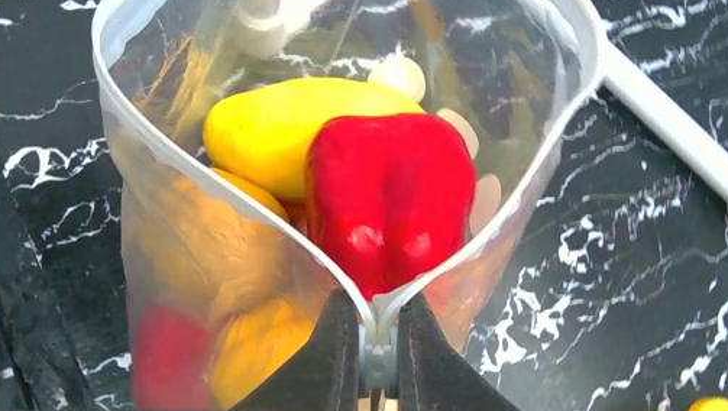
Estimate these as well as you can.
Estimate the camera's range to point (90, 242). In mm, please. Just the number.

386

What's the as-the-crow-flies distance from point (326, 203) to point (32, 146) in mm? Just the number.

270

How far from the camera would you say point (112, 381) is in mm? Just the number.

363

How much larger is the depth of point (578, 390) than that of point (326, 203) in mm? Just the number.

199

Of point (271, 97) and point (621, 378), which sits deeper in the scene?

point (621, 378)

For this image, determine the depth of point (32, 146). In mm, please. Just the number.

397

